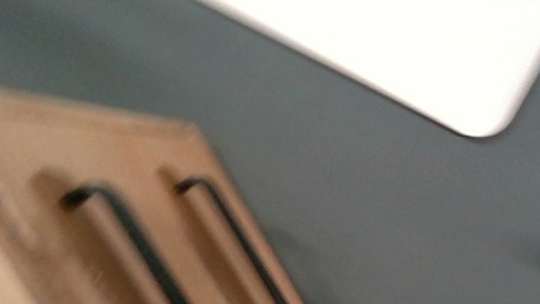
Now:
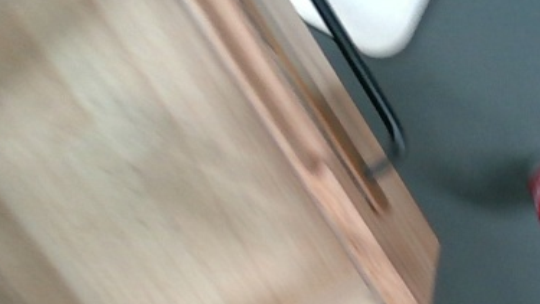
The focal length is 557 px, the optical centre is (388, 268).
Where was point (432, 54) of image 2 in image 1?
[528, 136]
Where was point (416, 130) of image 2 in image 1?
[510, 206]
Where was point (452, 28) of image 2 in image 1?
out of view
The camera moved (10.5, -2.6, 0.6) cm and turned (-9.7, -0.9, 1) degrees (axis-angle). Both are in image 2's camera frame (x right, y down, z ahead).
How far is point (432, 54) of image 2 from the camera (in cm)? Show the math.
Same point in image 1: (528, 136)
Lens distortion: small
Corrected for the turn = (528, 136) rotated by (9.7, 0.9, -1) degrees = (542, 28)
Disparity in x = 542 - 432 = 110 px
Pixels from centre = 542 - 388 = 154 px
Depth = (focal length · move right - pixels from centre · move ahead) / disparity = (557 · 10.5 - 154 · 0.6) / 110 = (5848.5 - 92.4) / 110 = 5756.1 / 110 = 52.3 cm
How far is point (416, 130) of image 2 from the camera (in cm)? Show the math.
Same point in image 1: (510, 206)
Lens distortion: small
Corrected for the turn = (510, 206) rotated by (9.7, 0.9, -1) degrees = (522, 105)
Disparity in x = 522 - 416 = 106 px
Pixels from centre = 522 - 388 = 134 px
Depth = (focal length · move right - pixels from centre · move ahead) / disparity = (557 · 10.5 - 134 · 0.6) / 106 = (5848.5 - 80.4) / 106 = 5768.1 / 106 = 54.4 cm
